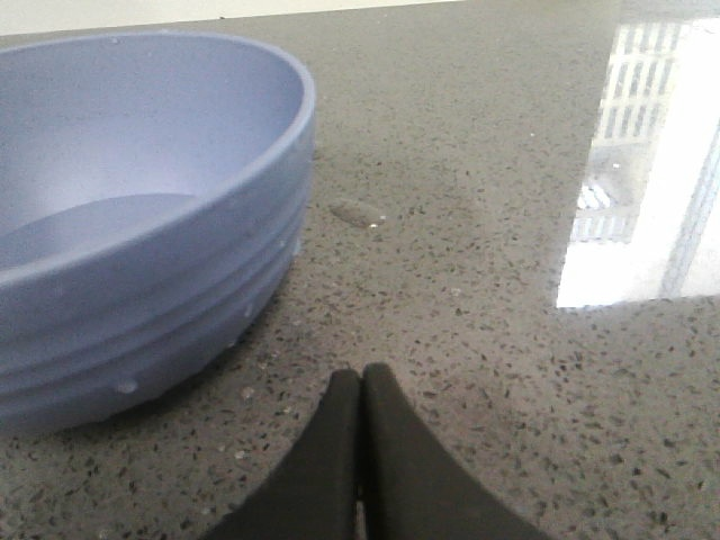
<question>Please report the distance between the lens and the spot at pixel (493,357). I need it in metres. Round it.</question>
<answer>Approximately 0.17 m.</answer>
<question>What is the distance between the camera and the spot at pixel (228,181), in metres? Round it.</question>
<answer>Roughly 0.11 m from the viewpoint.</answer>
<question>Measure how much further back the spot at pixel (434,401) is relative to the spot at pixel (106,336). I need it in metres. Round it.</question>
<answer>The spot at pixel (434,401) sits 0.05 m further back.</answer>
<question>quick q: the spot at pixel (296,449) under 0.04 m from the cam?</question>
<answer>No.</answer>
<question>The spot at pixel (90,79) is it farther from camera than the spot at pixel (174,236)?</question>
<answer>Yes.</answer>
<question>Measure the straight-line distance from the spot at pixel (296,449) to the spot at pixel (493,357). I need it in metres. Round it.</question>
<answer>The distance is about 0.10 m.</answer>
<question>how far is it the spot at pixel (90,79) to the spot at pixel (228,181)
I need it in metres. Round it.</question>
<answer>About 0.15 m apart.</answer>
